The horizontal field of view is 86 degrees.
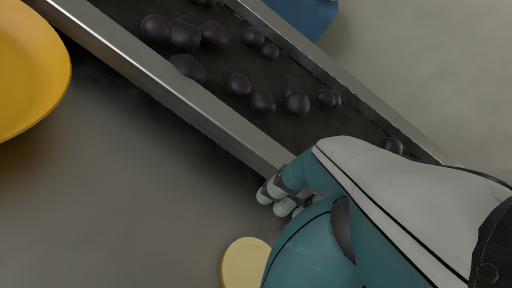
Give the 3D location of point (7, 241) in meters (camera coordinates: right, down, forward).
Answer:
(-0.220, 0.086, 0.243)

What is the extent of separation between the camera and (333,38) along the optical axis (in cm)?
215.4

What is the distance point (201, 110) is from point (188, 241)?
0.170m

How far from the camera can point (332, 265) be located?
8.1cm

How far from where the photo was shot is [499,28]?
181.2 cm

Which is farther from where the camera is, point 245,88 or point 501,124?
point 501,124

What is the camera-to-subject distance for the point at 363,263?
0.231 ft

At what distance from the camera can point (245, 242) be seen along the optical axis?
0.364 metres

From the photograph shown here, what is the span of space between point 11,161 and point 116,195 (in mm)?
105

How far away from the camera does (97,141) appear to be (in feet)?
1.129

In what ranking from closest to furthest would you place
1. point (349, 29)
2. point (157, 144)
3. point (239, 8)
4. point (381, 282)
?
point (381, 282)
point (157, 144)
point (239, 8)
point (349, 29)

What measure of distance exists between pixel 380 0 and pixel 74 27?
2.097 meters

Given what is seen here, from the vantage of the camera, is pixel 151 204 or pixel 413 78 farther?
pixel 413 78

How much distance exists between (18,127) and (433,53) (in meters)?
2.401

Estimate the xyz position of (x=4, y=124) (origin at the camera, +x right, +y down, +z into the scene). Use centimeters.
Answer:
(-25.8, -2.0, 28.2)

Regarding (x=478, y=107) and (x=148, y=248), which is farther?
(x=478, y=107)

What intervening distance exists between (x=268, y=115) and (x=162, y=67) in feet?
0.695

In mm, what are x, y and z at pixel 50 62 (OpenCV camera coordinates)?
(-251, -100, 336)

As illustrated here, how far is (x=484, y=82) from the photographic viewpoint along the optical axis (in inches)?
79.28

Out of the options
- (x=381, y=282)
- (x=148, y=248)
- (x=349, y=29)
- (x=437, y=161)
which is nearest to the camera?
(x=381, y=282)

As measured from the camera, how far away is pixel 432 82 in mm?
2119

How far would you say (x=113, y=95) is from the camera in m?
0.399

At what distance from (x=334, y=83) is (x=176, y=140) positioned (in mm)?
497
